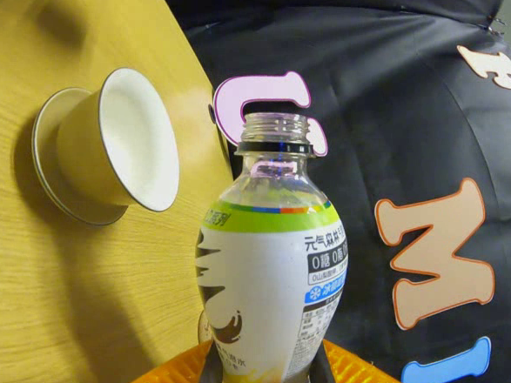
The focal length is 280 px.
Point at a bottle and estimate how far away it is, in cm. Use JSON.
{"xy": [272, 246], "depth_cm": 8.3}
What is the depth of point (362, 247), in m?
0.646
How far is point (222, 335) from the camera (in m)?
0.099
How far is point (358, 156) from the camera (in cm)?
62.1
